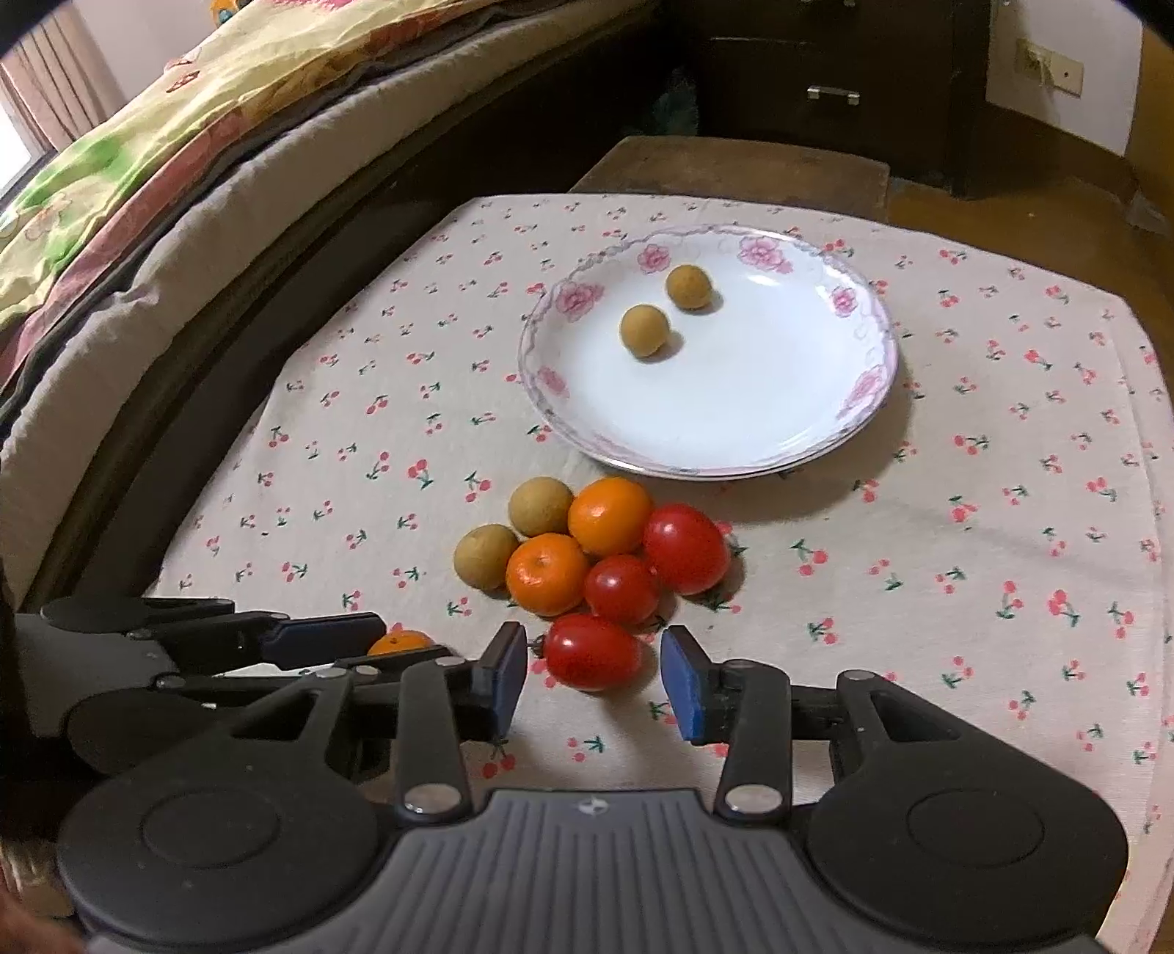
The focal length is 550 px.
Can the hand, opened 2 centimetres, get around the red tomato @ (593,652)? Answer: no
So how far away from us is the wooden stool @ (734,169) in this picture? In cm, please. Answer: 41.8 centimetres
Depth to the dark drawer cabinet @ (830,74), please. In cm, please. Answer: 66.9 centimetres
